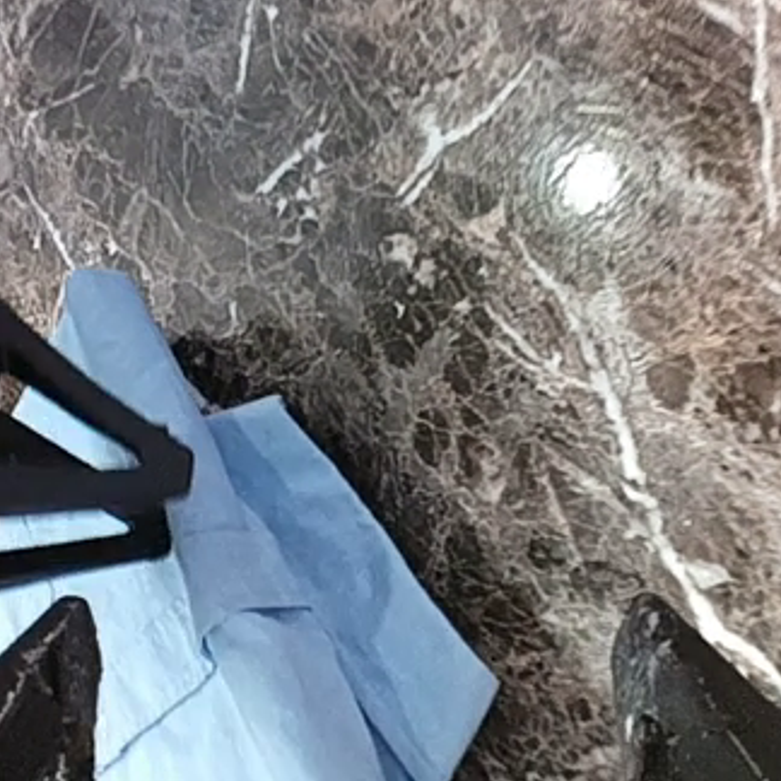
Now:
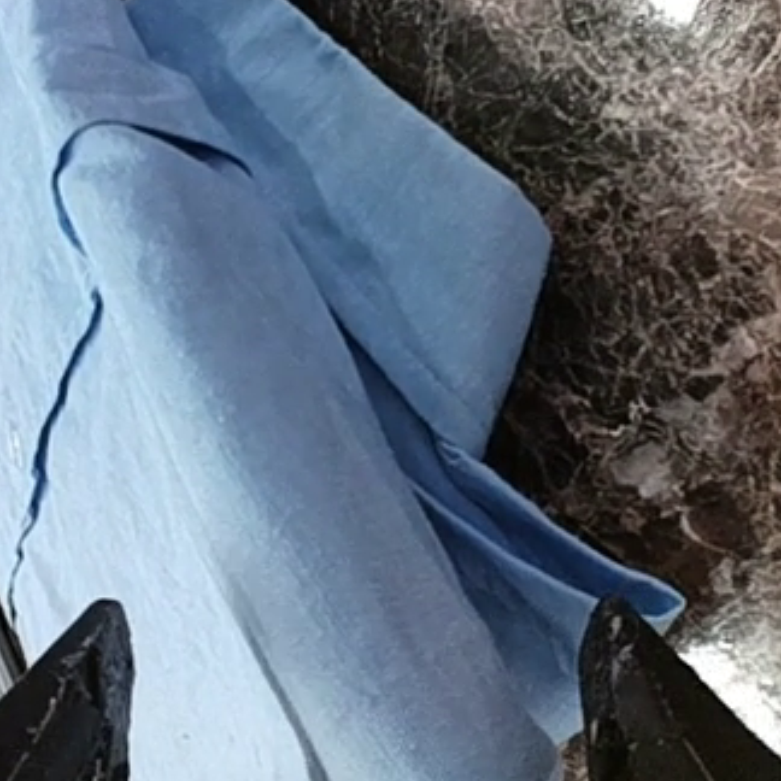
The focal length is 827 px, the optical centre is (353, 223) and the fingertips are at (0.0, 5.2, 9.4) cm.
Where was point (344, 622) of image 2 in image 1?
out of view
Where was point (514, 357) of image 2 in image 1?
[467, 746]
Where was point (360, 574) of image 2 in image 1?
out of view
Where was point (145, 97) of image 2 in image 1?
[255, 571]
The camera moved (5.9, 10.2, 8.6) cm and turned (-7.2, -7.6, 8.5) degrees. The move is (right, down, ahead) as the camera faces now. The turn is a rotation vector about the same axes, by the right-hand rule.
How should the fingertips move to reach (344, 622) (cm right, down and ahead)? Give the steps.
In image 1: out of view, so can't triangulate
Depth by eye ≈ 9.3 cm
Right of the camera ≈ -0.1 cm
Down from the camera ≈ 4.9 cm
Offset = (right, down, depth) - fingertips = (-0.1, 4.9, 9.3) - (0.0, 5.2, 9.4) = (-0.1, -0.3, -0.1) cm
Between the fingers? yes
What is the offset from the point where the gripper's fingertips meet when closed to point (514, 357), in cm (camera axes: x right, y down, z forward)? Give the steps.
In image 1: (467, 746)
Lens distortion: too large to triangulate
Depth by eye ≈ 14.5 cm
Right of the camera = (x - centre x) · depth / focal length = (514 - 353) · 14.5 / 827 = 2.8 cm
Down from the camera = (y - centre y) · depth / focal length = (357 - 223) · 14.5 / 827 = 2.3 cm
Offset = (right, down, depth) - fingertips = (2.8, 2.3, 14.5) - (0.0, 5.2, 9.4) = (2.8, -2.9, 5.1) cm
Between the fingers? no
